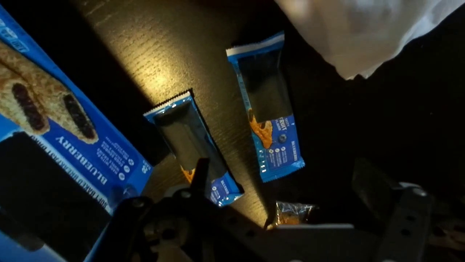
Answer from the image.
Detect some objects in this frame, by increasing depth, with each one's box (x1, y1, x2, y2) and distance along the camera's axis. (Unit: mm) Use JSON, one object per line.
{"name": "blue snack bar wrapper", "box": [0, 6, 152, 262], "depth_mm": 202}
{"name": "white paper bag", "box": [275, 0, 465, 79], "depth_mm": 208}
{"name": "blue snack bar wrapper", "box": [226, 32, 305, 182], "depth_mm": 243}
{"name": "blue snack bar wrapper", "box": [144, 91, 242, 207], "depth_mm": 263}
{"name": "clear plastic wrapper", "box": [271, 201, 319, 228], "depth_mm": 313}

